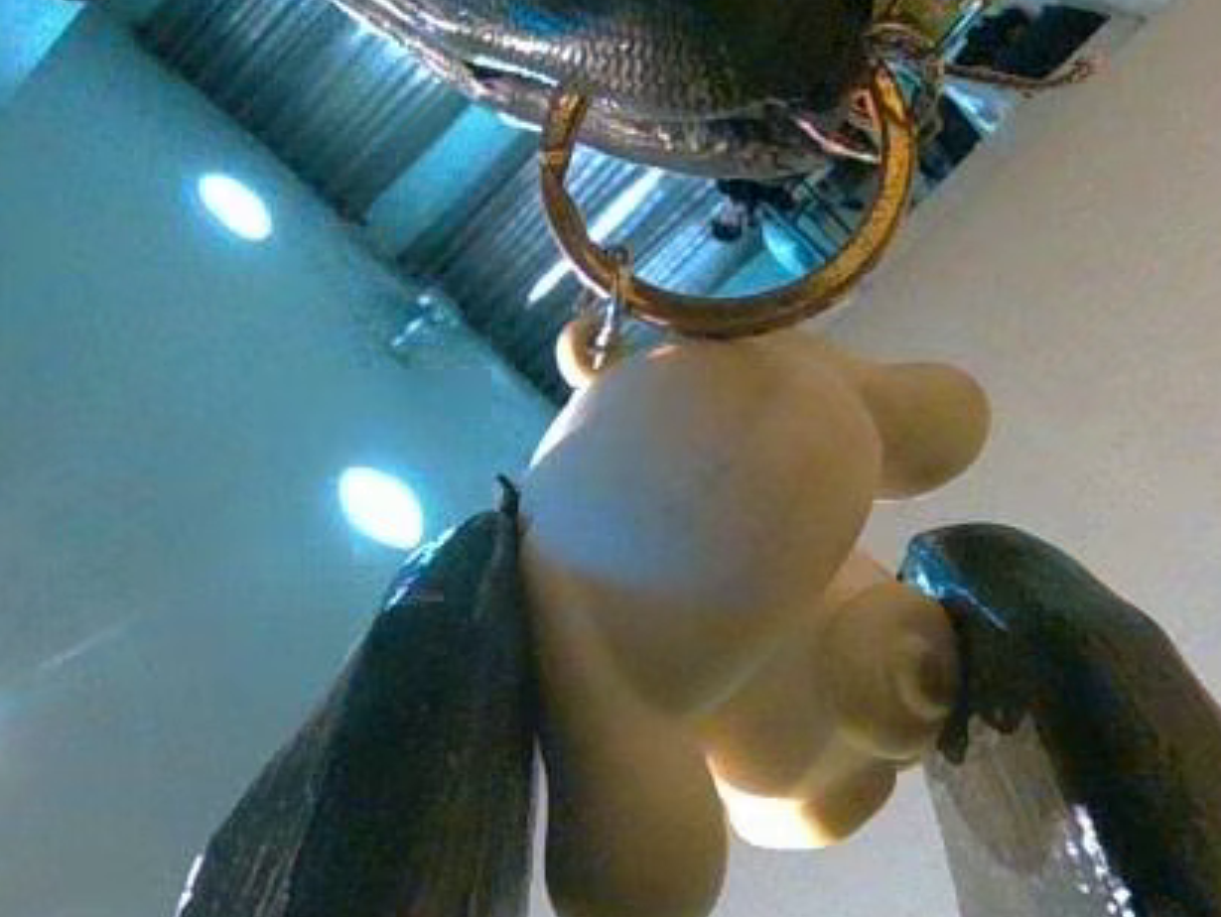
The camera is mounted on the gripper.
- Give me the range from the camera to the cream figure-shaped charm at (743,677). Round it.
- 9 cm
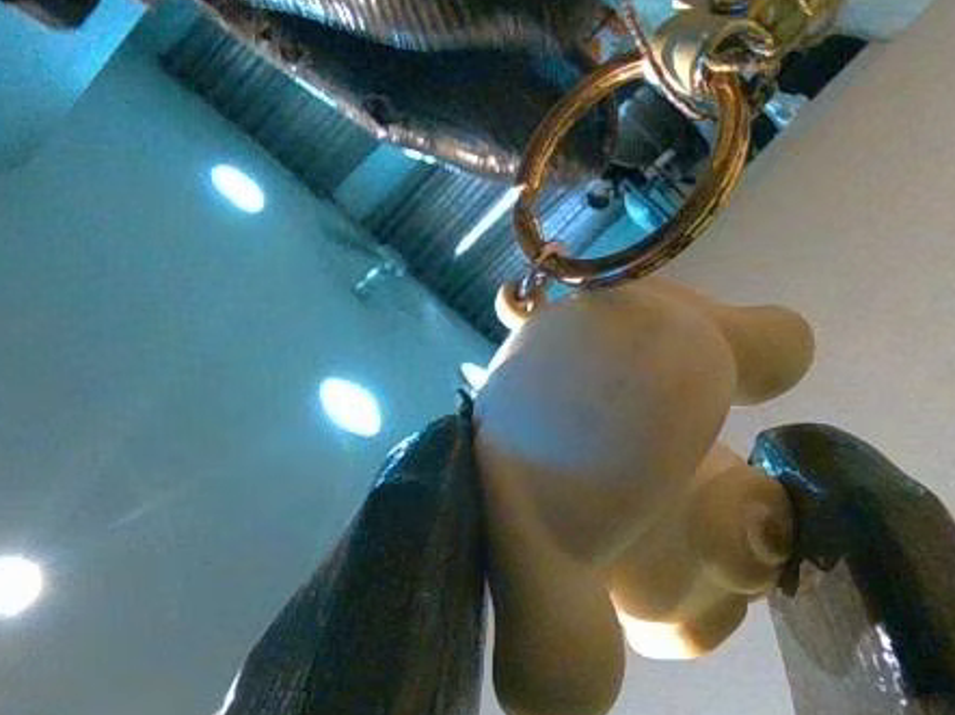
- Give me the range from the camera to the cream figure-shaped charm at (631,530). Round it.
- 8 cm
